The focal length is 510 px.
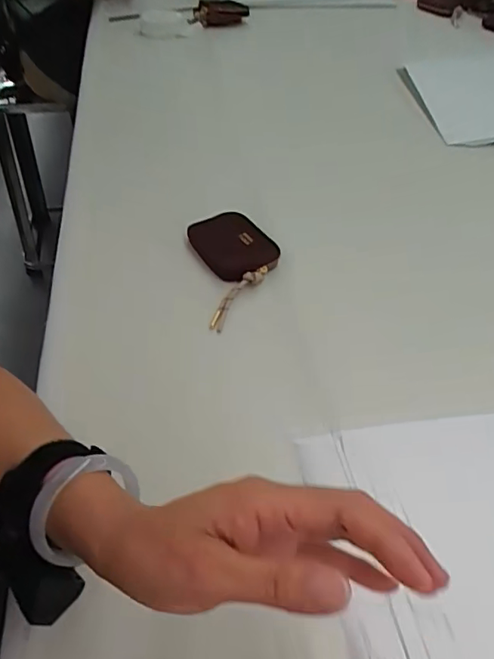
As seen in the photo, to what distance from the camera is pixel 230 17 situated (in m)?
1.230

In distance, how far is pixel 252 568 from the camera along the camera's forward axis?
0.222 meters

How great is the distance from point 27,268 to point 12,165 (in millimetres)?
389

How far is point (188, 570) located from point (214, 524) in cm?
2.2

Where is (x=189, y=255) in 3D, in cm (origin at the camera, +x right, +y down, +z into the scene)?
(-7.1, -9.1, 63.8)

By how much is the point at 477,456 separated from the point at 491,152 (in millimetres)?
590

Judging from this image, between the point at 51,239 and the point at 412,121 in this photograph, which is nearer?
the point at 412,121

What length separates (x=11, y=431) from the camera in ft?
1.171

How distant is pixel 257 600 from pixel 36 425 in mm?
212

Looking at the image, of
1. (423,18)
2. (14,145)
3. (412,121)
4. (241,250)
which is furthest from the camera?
(14,145)

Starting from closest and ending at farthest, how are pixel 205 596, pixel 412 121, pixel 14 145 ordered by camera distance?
1. pixel 205 596
2. pixel 412 121
3. pixel 14 145

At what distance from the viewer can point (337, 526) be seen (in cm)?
23.3

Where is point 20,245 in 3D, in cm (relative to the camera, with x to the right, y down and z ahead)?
(-84.3, -31.4, 191.7)

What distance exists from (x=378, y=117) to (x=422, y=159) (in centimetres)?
12.2

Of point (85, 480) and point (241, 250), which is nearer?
point (85, 480)

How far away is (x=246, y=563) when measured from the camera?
224 millimetres

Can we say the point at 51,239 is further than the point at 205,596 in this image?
Yes

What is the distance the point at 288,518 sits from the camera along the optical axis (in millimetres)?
237

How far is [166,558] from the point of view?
23.0cm

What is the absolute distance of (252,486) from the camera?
0.246 m

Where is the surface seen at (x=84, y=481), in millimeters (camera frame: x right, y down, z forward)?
(-91, 86, 289)

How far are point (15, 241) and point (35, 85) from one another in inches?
23.16

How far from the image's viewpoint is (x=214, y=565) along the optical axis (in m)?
0.222
